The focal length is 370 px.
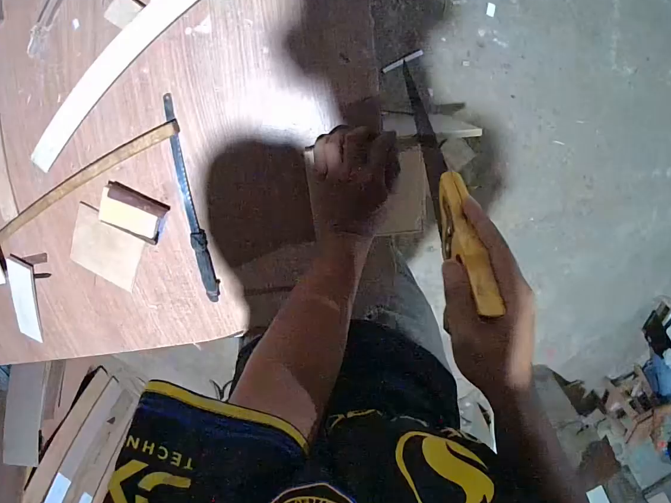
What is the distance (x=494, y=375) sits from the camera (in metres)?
0.24

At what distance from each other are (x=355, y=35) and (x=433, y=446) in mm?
447

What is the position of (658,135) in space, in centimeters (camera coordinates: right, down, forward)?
(152.7, -62.5, 118.6)

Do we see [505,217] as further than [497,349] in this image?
Yes

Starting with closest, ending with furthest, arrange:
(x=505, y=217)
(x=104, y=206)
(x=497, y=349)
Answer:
(x=497, y=349) → (x=104, y=206) → (x=505, y=217)

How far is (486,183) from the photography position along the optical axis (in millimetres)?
1272

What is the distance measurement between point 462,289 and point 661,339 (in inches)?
94.23

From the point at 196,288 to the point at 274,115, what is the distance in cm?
28.7

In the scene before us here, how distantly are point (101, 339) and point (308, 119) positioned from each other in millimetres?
565

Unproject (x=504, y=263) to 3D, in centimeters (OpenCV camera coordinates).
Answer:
(12.6, 0.7, 25.2)

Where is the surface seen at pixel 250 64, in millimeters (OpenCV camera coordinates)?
(-112, -234, 408)

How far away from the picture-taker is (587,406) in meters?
2.05

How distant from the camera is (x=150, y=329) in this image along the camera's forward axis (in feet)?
1.91

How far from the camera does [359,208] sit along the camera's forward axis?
1.403 ft

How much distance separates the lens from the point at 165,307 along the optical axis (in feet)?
1.84

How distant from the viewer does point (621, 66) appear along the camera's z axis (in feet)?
3.37

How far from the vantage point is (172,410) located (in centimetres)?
21.7

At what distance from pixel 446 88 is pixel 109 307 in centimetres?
112.8

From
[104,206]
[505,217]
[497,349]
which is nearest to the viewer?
[497,349]

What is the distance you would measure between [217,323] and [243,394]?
332 mm

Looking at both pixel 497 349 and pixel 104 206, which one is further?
pixel 104 206

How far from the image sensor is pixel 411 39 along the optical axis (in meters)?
1.02
